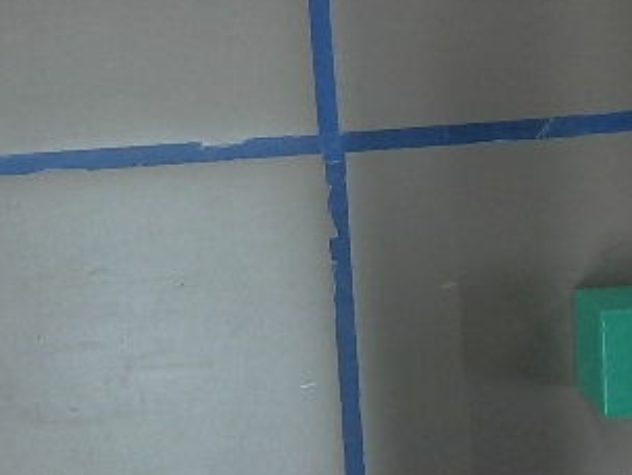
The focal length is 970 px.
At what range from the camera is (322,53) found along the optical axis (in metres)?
0.459

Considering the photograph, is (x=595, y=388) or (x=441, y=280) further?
(x=441, y=280)

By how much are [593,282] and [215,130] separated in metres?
0.199

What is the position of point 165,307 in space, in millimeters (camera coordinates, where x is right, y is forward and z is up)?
(-74, 479, -34)

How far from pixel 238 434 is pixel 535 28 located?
246 mm

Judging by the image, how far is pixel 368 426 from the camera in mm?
487

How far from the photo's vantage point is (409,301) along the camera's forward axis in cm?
47.7

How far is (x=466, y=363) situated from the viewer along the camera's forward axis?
48.1 centimetres

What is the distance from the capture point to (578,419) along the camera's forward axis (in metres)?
0.485

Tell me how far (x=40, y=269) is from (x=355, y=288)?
0.155m

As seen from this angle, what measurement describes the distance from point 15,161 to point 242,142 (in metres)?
0.111

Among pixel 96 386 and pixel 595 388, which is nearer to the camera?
pixel 595 388

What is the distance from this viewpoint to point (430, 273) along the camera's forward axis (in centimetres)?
47.5

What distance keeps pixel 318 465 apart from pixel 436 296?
0.104 m

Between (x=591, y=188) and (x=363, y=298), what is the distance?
0.123m

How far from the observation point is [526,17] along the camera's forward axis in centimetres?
45.6

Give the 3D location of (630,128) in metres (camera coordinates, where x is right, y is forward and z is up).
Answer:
(0.152, 0.463, 0.053)

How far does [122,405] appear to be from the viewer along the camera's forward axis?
0.487 meters

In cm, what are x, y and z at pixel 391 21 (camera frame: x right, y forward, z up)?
(3.6, 45.7, 10.3)

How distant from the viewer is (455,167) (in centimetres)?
46.7
